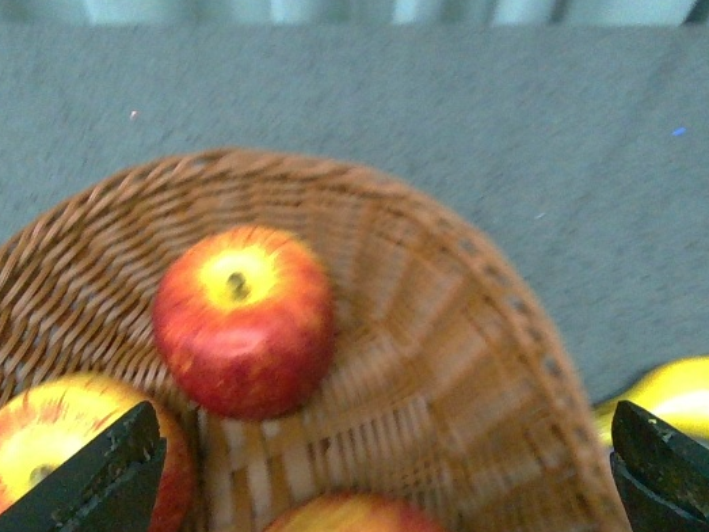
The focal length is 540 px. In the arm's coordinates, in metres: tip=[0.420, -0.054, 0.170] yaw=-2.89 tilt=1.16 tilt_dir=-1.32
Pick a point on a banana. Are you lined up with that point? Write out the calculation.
Banana: pixel (705, 395)
Where the gripper would land if lowered vertically: (351, 516)
Gap right in the image ≈ 0.157 m
Gap up in the image ≈ 0.061 m
Image right, in the arm's axes = (cos(yaw), sin(yaw)) = (cos(-2.89), sin(-2.89)) = (-0.969, -0.249)
Image up, in the arm's axes = (-sin(yaw), cos(yaw)) = (0.249, -0.969)
Move = gap right × image right + gap up × image up = 0.157 × (-0.969, -0.249) + 0.061 × (0.249, -0.969) = (-0.137, -0.098) m
Goal = tip + move = (0.420, -0.054) + (-0.137, -0.098) = (0.283, -0.152) m
Distance to move = √((-0.137)² + (-0.098)²) = 0.168 m
Lined up (within 0.02 m)? 0.168 ≥ 0.02, so no
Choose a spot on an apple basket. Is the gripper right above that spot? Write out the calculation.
Apple basket: pixel (450, 406)
Where the gripper would land if lowered vertically: (351, 516)
Gap right in the image ≈ 0.045 m
Gap up in the image ≈ 0.055 m
Image right, in the arm's axes = (cos(yaw), sin(yaw)) = (cos(-2.89), sin(-2.89)) = (-0.969, -0.249)
Image up, in the arm's axes = (-sin(yaw), cos(yaw)) = (0.249, -0.969)
Move = gap right × image right + gap up × image up = 0.045 × (-0.969, -0.249) + 0.055 × (0.249, -0.969) = (-0.030, -0.065) m
Goal = tip + move = (0.420, -0.054) + (-0.030, -0.065) = (0.390, -0.119) m
Distance to move = √((-0.030)² + (-0.065)²) = 0.072 m
Lined up (within 0.02 m)? 0.072 ≥ 0.02, so no
